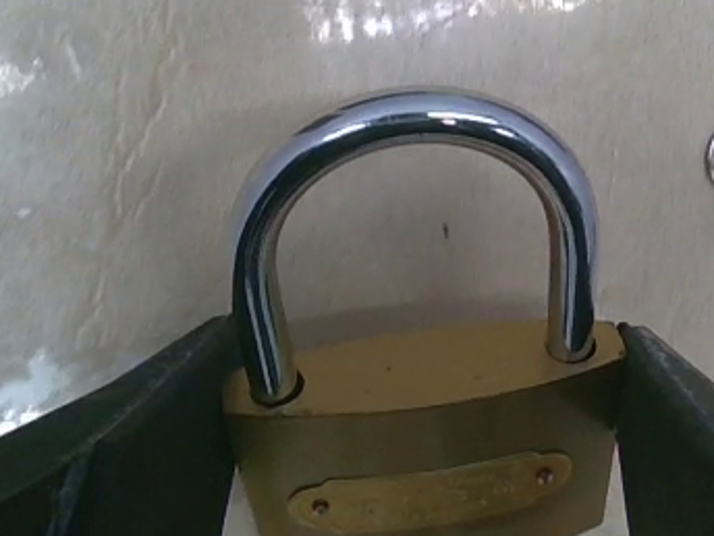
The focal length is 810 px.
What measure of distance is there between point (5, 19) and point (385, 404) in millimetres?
90

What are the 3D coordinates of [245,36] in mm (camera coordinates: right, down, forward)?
(-20, -42, 147)

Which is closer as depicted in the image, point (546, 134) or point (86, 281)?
point (546, 134)

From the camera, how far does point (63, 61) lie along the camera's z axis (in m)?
0.144

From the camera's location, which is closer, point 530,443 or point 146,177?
point 530,443

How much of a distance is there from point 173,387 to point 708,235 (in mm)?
118

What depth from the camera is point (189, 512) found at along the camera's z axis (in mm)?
121

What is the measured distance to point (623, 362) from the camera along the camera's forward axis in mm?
128

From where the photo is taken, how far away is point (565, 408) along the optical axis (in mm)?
128

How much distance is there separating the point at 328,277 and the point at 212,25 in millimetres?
51

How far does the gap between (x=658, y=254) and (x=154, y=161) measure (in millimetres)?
104

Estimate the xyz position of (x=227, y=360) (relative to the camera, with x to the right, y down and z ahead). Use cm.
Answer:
(-2.0, 1.5, 13.6)

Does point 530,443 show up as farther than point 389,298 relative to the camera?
No

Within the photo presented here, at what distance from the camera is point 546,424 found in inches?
5.05

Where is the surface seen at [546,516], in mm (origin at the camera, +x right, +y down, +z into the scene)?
(32, 42, 136)

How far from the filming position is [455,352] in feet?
0.441

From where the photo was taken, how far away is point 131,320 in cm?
15.6

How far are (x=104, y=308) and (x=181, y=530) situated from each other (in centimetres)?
5.2

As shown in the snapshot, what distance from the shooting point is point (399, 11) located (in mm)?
150

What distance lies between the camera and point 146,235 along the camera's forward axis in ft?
0.502
